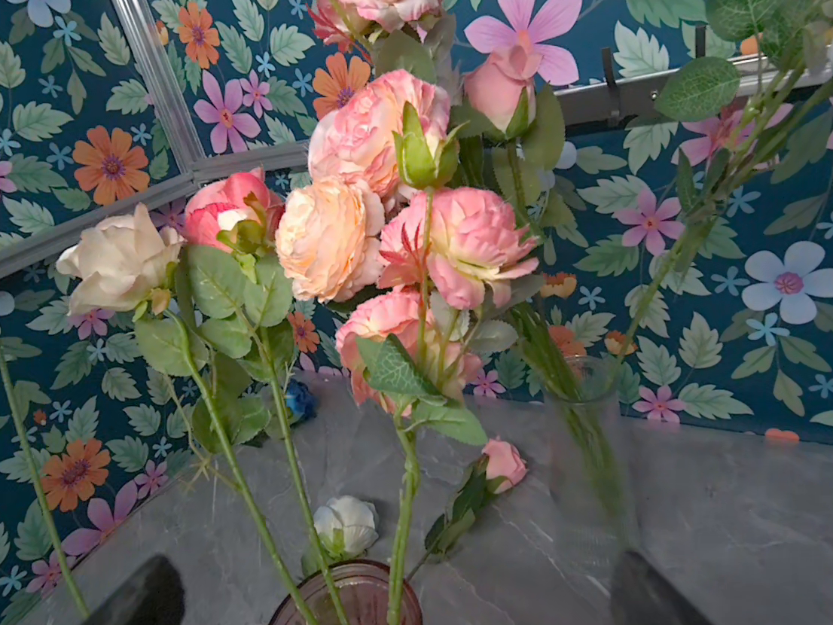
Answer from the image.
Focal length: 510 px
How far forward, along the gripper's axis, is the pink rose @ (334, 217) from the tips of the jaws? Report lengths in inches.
It's 7.9 in.
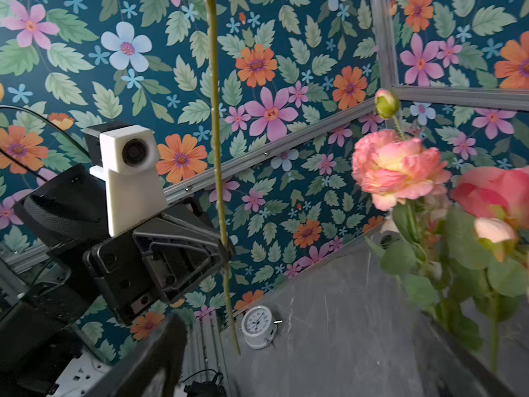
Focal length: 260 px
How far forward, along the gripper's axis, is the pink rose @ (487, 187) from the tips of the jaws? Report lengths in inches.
It's 6.5 in.
